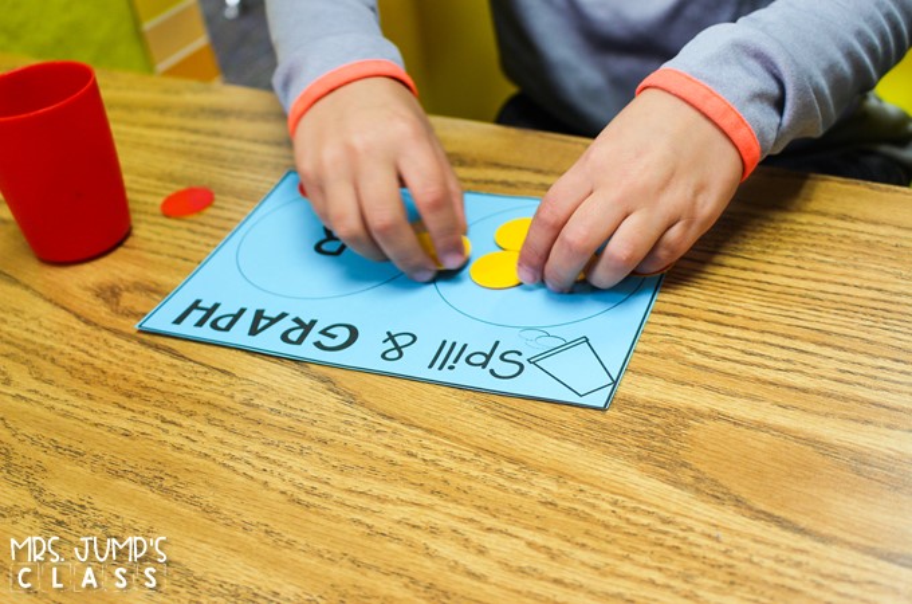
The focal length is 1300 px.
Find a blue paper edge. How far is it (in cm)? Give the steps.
Position in the image: (377, 371)
Endpoints: (172, 290), (631, 355)
Size in pixels = sqrt((631 - 172)^2 + (355 - 290)^2) = 464 px
True size: about 20.8 cm
Depth = focal length * true size / size in pixels = 1300 * 20.8 / 464 = 58.3 cm
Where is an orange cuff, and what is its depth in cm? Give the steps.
Position in the image: (344, 79)
Endpoints: (289, 110), (397, 65)
Size in pixels = sqrt((397 - 289)^2 + (110 - 65)^2) = 117 px
True size: about 6.3 cm
Depth = focal length * true size / size in pixels = 1300 * 6.3 / 117 = 70.0 cm
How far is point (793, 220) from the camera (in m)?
0.672
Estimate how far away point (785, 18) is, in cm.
65.0
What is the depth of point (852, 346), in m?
0.590
